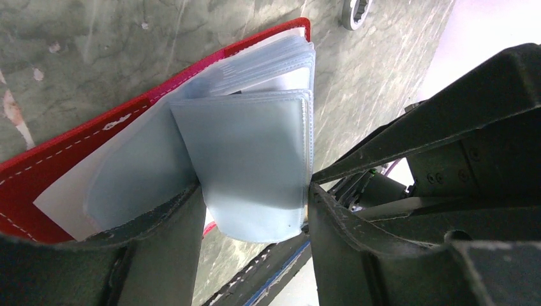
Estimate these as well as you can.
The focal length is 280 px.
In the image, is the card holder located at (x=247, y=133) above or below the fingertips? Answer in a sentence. In the image, the card holder located at (x=247, y=133) is above the fingertips.
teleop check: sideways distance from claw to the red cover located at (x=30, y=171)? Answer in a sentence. Measured left/right from the fingertips, the red cover sits 7.0 centimeters left.
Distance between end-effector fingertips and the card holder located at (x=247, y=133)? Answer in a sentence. Measured from the fingertips, the card holder located at (x=247, y=133) is 4.6 centimeters away.
